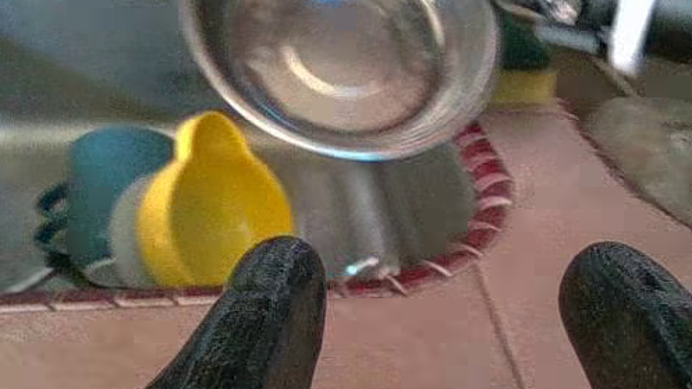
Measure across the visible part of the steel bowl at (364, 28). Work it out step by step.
Physical size ≈ 14.3 cm
Opposite edges: (184, 28), (497, 28)
Size in pixels = 497 - 184 = 313 px
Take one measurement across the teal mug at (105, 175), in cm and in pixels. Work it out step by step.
Physical size ≈ 9.9 cm
Opposite edges: (70, 261), (126, 127)
Size in pixels = sqrt((126 - 70)^2 + (261 - 127)^2) = 145 px
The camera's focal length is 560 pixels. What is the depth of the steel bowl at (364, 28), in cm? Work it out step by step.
Depth = focal length * physical size / size in pixels = 560 * 14.3 / 313 = 25.6 cm
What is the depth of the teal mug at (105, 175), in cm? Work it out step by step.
Depth = focal length * physical size / size in pixels = 560 * 9.9 / 145 = 38.2 cm
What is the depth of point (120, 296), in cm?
19.6
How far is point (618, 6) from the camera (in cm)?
22.9
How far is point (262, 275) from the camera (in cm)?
8.6
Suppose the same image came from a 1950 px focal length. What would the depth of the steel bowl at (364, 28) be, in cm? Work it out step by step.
Depth = focal length * physical size / size in pixels = 1950 * 14.3 / 313 = 89.1 cm
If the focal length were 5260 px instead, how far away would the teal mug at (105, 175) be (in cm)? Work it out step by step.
Depth = focal length * physical size / size in pixels = 5260 * 9.9 / 145 = 359.1 cm
